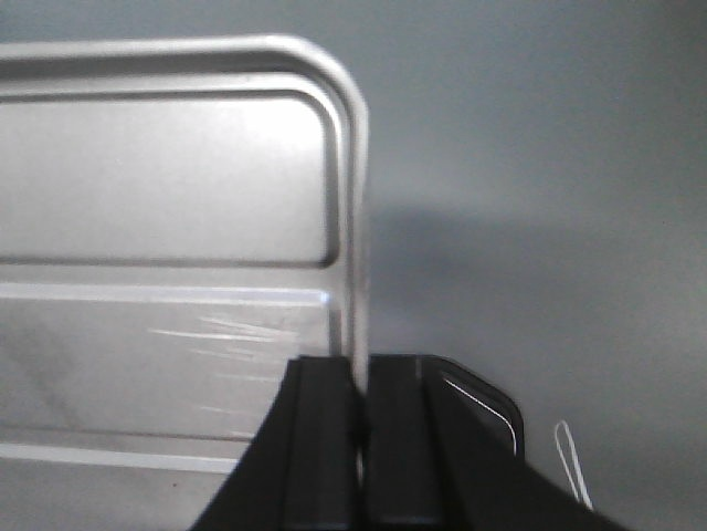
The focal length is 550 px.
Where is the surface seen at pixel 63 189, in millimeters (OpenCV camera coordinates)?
(-70, -14, 133)

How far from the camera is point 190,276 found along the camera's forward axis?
0.136 meters

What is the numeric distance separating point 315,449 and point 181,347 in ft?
0.230

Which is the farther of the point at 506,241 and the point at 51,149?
the point at 506,241

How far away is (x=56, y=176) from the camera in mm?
132

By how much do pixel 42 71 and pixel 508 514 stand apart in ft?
0.408

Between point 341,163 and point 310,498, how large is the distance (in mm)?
70

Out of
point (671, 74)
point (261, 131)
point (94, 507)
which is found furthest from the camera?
point (671, 74)

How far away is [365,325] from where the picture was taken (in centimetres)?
12.6

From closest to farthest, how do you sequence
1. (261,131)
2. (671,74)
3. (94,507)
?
(261,131) < (94,507) < (671,74)

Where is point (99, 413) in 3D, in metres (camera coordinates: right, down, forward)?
(-0.070, 0.046, 0.153)

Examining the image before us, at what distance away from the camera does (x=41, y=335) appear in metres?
0.146

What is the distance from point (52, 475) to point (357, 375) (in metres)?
0.113

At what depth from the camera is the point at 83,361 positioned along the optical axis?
14.7 centimetres

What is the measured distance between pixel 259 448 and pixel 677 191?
104.0 cm

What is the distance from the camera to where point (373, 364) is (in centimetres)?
11.2

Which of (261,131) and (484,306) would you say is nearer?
(261,131)

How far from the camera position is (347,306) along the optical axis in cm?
12.8

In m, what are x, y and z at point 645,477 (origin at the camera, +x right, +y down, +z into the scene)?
(0.519, 0.407, 0.978)

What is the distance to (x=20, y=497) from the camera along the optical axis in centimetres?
17.1

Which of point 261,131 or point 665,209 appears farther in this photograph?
point 665,209

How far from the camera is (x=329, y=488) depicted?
7.7cm
